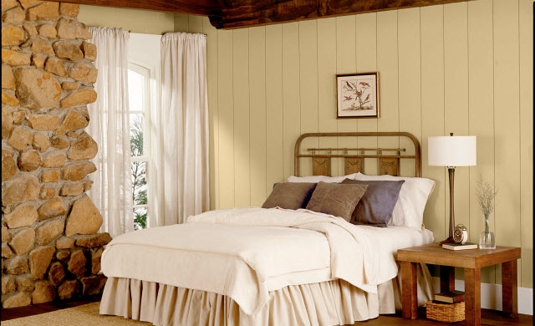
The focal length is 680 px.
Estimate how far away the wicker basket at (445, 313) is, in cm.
469.9
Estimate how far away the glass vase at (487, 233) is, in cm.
474.6
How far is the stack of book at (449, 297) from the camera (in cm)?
475.8
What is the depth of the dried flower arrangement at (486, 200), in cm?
509.0
